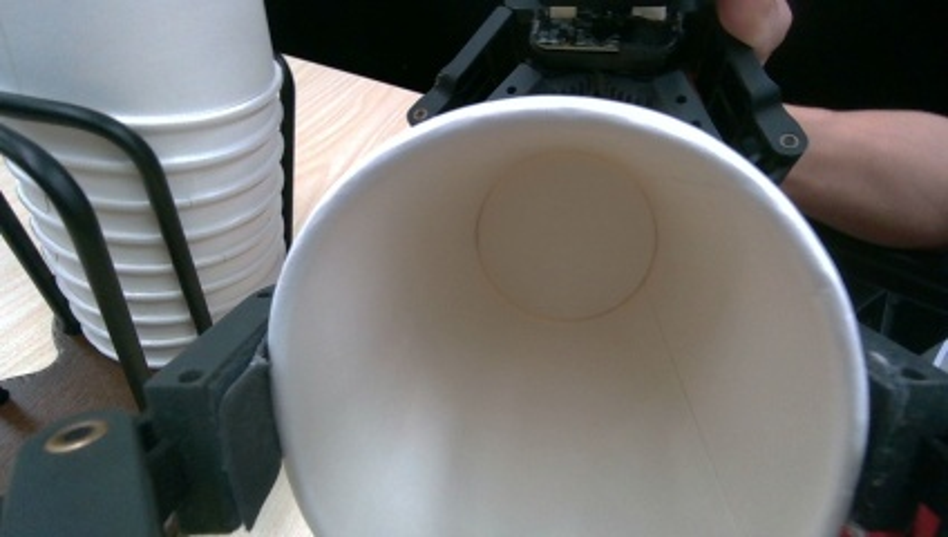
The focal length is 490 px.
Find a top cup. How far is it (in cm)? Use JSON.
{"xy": [139, 61], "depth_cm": 13.2}
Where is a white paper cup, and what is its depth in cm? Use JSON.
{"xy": [566, 352], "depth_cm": 12.2}
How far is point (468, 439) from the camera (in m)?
0.10
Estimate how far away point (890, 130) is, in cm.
26.3
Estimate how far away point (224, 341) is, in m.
0.07
